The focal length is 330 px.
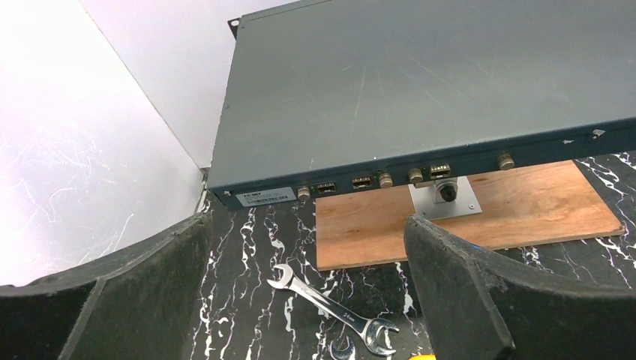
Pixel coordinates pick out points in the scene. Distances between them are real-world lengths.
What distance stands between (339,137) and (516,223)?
374mm

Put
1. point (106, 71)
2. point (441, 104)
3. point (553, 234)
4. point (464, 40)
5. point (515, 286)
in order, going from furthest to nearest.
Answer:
point (106, 71)
point (553, 234)
point (464, 40)
point (441, 104)
point (515, 286)

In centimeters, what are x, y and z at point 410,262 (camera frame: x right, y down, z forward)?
(4.3, 3.5, 14.2)

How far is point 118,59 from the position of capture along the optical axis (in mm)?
573

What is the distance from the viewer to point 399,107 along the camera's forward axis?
10.67 inches

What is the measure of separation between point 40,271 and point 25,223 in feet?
0.206

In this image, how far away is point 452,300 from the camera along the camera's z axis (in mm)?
100

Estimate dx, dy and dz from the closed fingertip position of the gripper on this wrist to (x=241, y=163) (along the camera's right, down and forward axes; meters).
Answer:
(-0.058, -0.034, 0.127)

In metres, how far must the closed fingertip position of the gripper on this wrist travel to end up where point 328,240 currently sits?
0.406

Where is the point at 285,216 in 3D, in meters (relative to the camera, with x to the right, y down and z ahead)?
(-0.051, 0.063, 0.617)

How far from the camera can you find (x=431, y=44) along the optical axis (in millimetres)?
309

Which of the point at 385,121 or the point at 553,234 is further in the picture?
the point at 553,234

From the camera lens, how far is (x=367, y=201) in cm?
57.8

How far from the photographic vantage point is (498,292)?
76 millimetres

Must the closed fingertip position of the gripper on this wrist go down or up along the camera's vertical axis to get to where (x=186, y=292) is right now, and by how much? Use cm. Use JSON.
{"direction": "down", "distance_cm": 2.3}

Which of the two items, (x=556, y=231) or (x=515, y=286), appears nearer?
(x=515, y=286)

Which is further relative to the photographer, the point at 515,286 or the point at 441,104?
the point at 441,104

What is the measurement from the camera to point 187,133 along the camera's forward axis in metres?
0.711

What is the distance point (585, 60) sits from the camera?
25.4 cm

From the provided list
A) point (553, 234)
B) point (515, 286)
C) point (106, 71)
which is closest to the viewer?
point (515, 286)

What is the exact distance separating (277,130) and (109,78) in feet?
1.407

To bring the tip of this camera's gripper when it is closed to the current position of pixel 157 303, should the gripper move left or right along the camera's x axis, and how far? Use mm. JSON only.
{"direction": "left", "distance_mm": 44}

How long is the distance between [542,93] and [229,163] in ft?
0.837

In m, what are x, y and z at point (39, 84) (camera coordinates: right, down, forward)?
(-0.366, -0.132, 0.429)

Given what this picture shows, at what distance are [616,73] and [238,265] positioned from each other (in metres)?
0.537

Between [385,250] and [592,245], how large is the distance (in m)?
0.287

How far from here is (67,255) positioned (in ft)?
1.437
